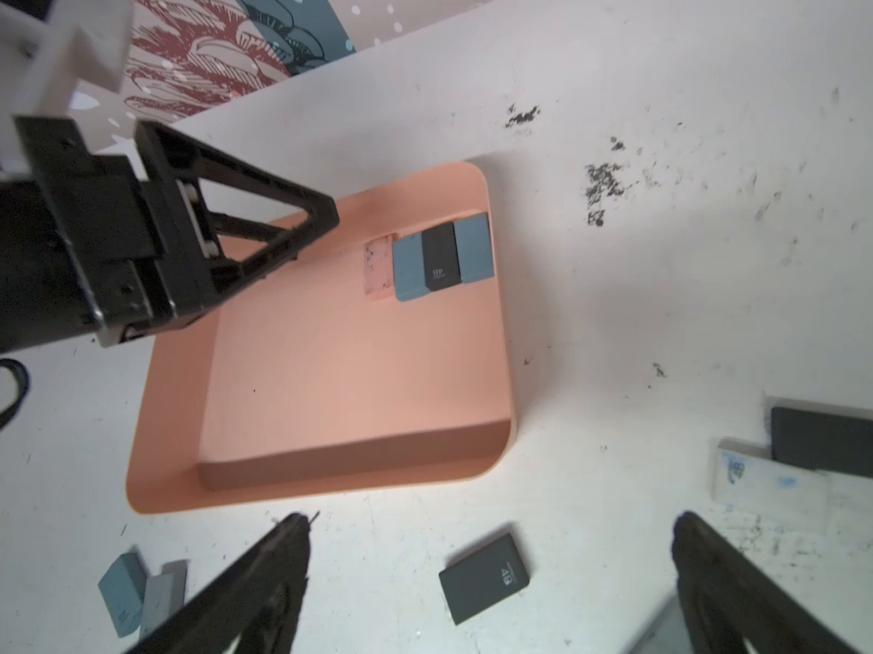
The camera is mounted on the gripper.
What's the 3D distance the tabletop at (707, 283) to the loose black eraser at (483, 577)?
About 201 mm
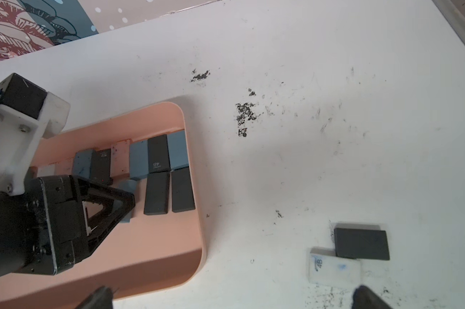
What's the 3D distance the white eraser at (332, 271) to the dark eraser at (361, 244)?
About 37 mm
